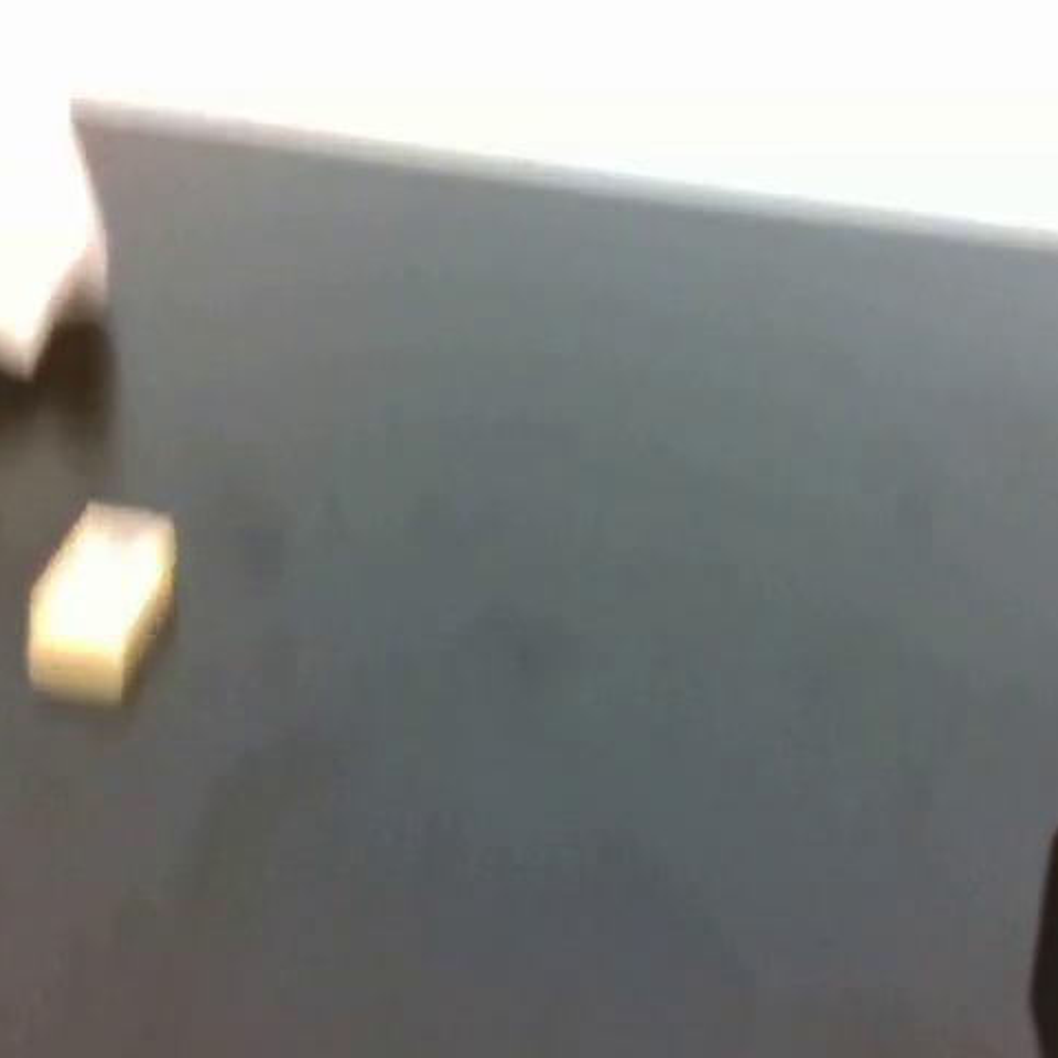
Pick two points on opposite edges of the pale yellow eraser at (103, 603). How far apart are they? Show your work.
Real span: about 3.0 cm
Edge pixels: (44, 572), (155, 630)
Span in the image = sqrt((155 - 44)^2 + (630 - 572)^2) = 125 px
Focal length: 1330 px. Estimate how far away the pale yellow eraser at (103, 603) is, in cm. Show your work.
Depth = focal length * real span / span in the image = 1330 * 3.0 / 125 = 31.9 cm
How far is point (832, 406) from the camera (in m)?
0.421
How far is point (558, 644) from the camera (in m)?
0.320
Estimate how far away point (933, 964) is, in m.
0.264
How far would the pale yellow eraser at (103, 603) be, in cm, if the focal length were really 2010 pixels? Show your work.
Depth = focal length * real span / span in the image = 2010 * 3.0 / 125 = 48.2 cm
